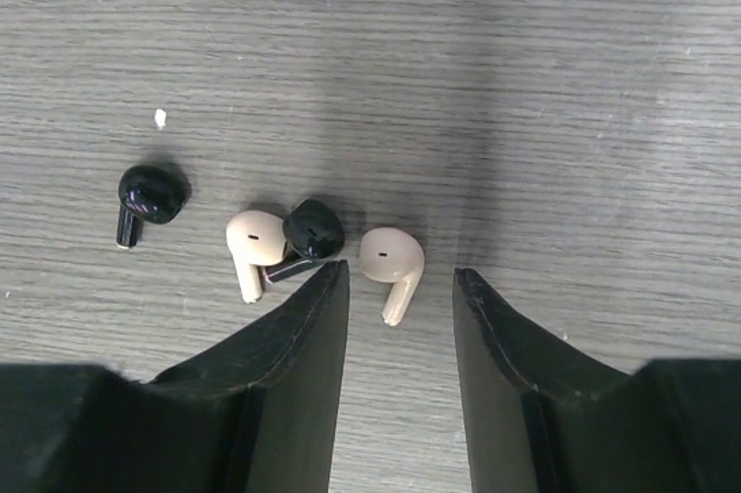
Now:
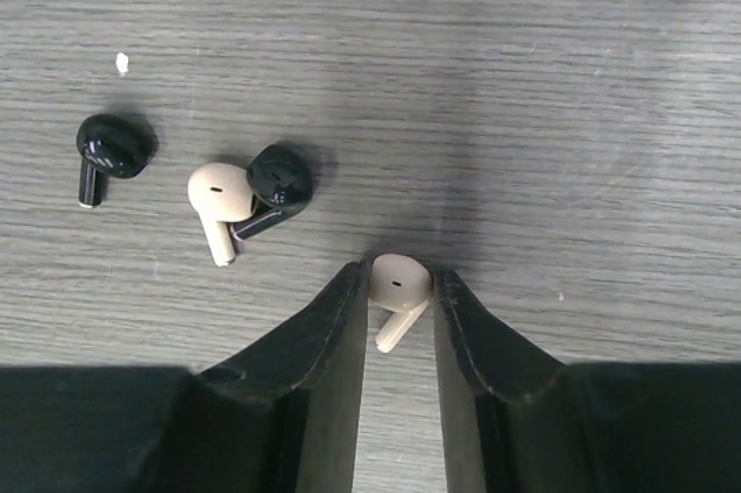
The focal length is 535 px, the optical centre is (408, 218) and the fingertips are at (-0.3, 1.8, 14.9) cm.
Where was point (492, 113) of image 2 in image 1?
[502, 170]
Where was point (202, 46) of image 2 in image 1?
[235, 105]
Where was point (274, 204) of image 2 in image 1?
[307, 256]
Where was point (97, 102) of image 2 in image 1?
[135, 152]
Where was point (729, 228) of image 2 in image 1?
[722, 276]
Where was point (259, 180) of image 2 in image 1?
[293, 231]
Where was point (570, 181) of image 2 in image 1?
[574, 232]
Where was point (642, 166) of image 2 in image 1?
[641, 220]
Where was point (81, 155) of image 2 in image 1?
[120, 201]
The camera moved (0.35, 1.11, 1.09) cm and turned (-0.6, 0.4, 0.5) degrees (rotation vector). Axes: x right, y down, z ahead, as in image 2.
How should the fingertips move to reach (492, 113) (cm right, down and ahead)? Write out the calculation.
In image 1: (502, 170)
Lens distortion: small
Without the rotation = (502, 170) rotated by (0.6, -0.4, -0.5) degrees = (498, 164)
Shift in y = 164 − 113 = 51 px
Pixels from centre = 164 − 218 = -54 px
Depth = (focal length × move down − pixels from centre × move ahead) / shift = (535 × 1.11 − (-54) × 1.09) / 51 = (593.85 − (-58.86)) / 51 = 652.71 / 51 = 12.8 cm
Right of the camera = (x − centre x) × depth / focal length = (492 − 408) × 12.8 / 535 = 2.0 cm
Down from the camera = (y − centre y) × depth / focal length = (113 − 218) × 12.8 / 535 = -2.5 cm
Offset = (right, down, depth) − fingertips = (2.0, -2.5, 12.8) − (-0.3, 1.8, 14.9) = (2.3, -4.3, -2.1) cm
Between the fingers? no
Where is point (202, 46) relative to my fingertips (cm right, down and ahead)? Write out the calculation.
In image 1: (235, 105)
Lens distortion: small
Without the rotation = (235, 105) rotated by (0.6, -0.4, -0.5) degrees = (229, 100)
Shift in y = 100 − 46 = 54 px
Pixels from centre = 100 − 218 = -118 px
Depth = (focal length × move down − pixels from centre × move ahead) / shift = (535 × 1.11 − (-118) × 1.09) / 54 = (593.85 − (-128.62)) / 54 = 722.47 / 54 = 13.4 cm
Right of the camera = (x − centre x) × depth / focal length = (202 − 408) × 13.4 / 535 = -5.2 cm
Down from the camera = (y − centre y) × depth / focal length = (46 − 218) × 13.4 / 535 = -4.3 cm
Offset = (right, down, depth) − fingertips = (-5.2, -4.3, 13.4) − (-0.3, 1.8, 14.9) = (-4.9, -6.1, -1.5) cm
Between the fingers? no
